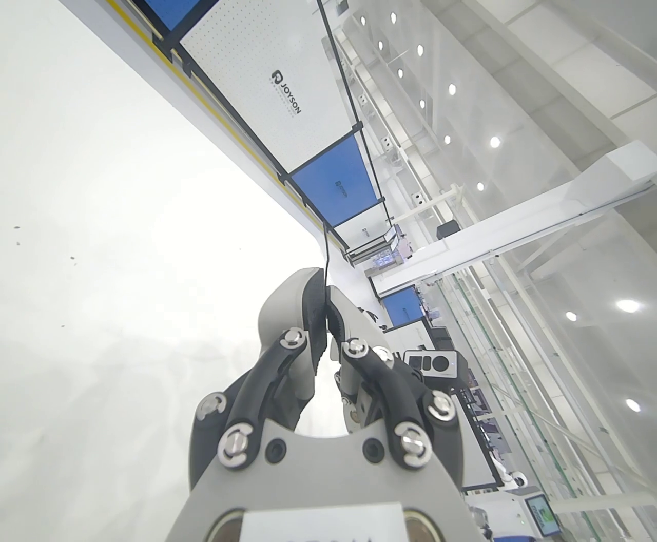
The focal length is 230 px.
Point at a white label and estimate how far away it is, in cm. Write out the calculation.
Position in the image: (370, 522)
Edges: (243, 522), (404, 522)
Size in the image = 404 - 243 = 161 px
True size: about 3.4 cm
Depth = focal length * true size / size in the image = 230 * 3.4 / 161 = 4.9 cm
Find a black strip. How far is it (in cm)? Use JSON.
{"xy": [356, 127], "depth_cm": 180.0}
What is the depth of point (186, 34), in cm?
121.1
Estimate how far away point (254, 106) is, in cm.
152.6
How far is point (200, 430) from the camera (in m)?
0.068
